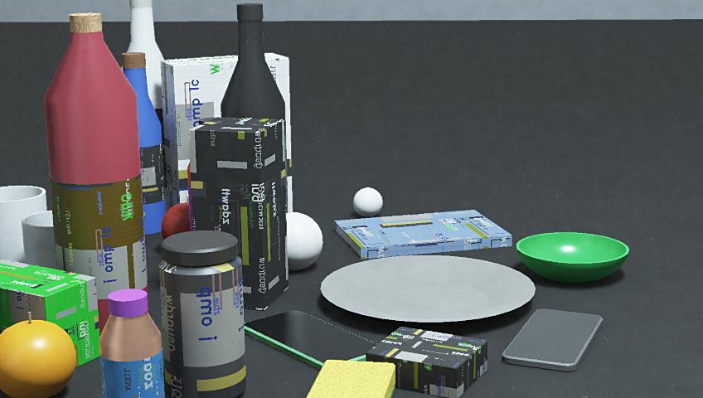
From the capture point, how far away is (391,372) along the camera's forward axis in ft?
3.224

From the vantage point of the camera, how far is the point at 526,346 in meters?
1.084

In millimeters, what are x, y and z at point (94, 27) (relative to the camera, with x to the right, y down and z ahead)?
(-243, -162, 1101)

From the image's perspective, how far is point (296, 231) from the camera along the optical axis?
1316mm

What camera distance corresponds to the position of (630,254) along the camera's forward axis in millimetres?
1397

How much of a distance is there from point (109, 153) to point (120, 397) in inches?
11.12

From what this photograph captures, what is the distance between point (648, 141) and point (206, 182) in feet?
3.646

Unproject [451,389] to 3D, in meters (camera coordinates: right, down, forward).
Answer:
(0.085, 0.161, 0.986)

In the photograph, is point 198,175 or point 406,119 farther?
point 406,119

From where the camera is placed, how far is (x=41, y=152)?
6.712 ft

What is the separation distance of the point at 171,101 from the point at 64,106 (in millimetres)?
412

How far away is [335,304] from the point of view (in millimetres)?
1174

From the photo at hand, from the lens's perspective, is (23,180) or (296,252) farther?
(23,180)

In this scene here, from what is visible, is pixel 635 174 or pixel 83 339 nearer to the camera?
pixel 83 339

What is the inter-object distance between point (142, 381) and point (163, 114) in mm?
684

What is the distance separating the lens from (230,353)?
3.188 ft

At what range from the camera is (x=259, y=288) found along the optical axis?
1.209 meters
